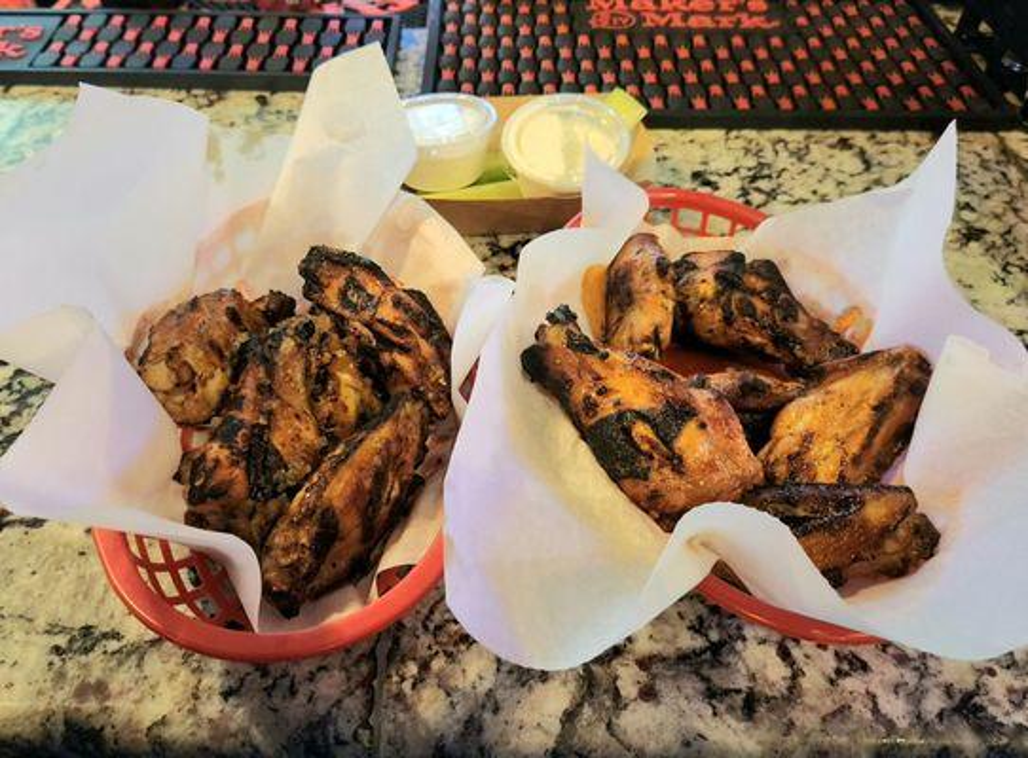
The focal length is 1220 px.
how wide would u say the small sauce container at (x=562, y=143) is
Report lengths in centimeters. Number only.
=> 6.3
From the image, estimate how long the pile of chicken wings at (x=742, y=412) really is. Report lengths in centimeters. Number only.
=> 16.9
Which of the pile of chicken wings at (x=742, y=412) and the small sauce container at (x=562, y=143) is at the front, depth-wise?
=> pile of chicken wings
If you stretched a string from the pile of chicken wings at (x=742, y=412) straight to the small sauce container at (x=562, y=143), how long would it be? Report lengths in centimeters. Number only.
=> 19.7
